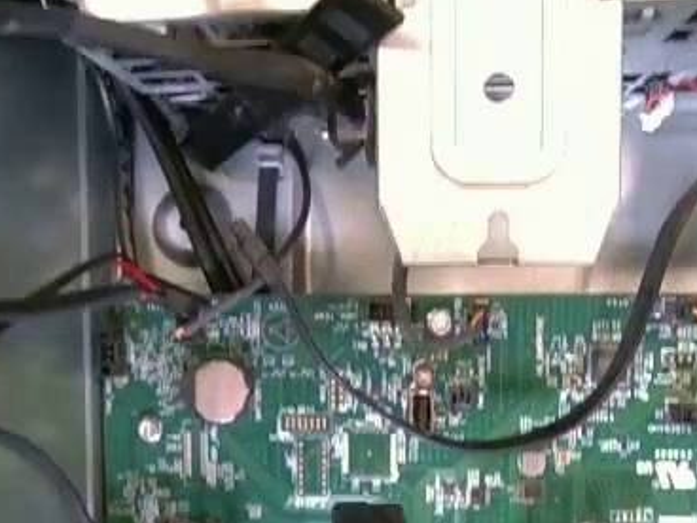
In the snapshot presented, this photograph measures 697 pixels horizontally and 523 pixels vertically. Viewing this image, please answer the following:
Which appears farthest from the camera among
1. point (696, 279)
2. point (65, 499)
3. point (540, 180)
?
point (696, 279)

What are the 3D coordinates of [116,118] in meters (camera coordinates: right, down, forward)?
(-0.078, -0.048, 0.250)

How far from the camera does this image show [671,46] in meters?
0.191

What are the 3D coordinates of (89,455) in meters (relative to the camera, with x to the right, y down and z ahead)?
(-0.085, 0.064, 0.237)

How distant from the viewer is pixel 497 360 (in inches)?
9.27

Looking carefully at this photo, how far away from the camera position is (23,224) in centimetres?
20.0

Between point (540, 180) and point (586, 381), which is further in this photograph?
point (586, 381)

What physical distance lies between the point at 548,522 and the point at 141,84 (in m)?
0.183

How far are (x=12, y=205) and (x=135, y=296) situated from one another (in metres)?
0.040

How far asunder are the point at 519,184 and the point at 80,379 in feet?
0.501

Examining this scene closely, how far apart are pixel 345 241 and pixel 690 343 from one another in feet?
0.370

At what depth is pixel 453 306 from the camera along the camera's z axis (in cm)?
23.6

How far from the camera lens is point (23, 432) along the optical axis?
7.63 inches

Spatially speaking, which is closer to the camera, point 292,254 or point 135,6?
point 135,6

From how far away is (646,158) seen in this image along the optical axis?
9.74 inches

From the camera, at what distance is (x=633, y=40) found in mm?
186

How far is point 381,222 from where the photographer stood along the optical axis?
253 mm

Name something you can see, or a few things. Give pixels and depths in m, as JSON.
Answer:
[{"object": "pale metal bracket", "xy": [500, 105], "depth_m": 0.155}, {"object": "motherboard", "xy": [466, 427], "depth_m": 0.235}]
